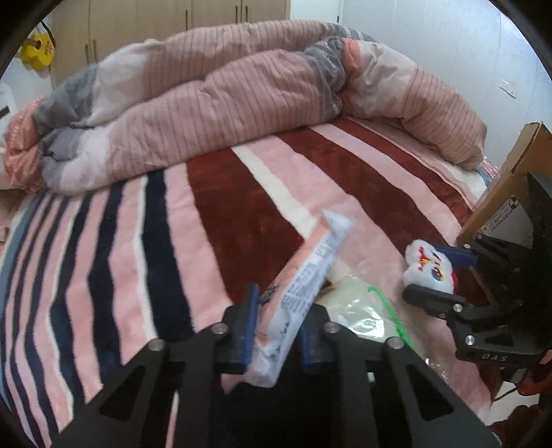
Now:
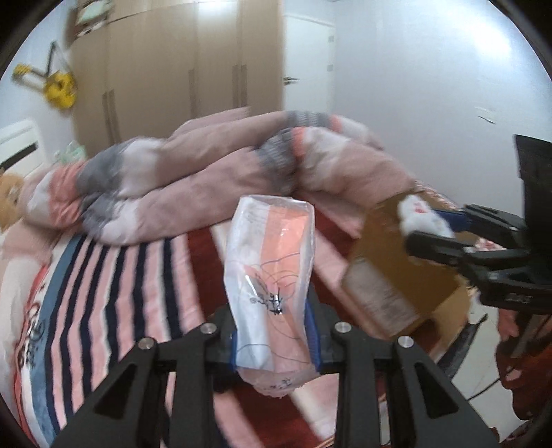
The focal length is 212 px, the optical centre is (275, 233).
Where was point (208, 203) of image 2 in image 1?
[225, 112]
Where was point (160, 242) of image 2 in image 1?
[144, 178]
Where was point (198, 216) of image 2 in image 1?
[208, 132]
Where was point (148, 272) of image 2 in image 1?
[120, 231]
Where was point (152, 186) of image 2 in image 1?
[136, 99]
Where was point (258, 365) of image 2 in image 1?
moved
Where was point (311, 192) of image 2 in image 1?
[362, 119]
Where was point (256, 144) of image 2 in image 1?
[294, 48]
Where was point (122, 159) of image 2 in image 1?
[96, 72]
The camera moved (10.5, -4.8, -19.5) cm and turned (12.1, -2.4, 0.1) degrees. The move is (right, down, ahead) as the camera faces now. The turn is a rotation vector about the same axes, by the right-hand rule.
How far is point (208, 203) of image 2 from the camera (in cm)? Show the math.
In image 1: (225, 112)
Lens distortion: too large to triangulate
Estimated depth: about 51.0 cm
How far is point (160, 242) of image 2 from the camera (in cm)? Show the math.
In image 1: (144, 178)
Lens distortion: too large to triangulate
Estimated depth: about 48.5 cm
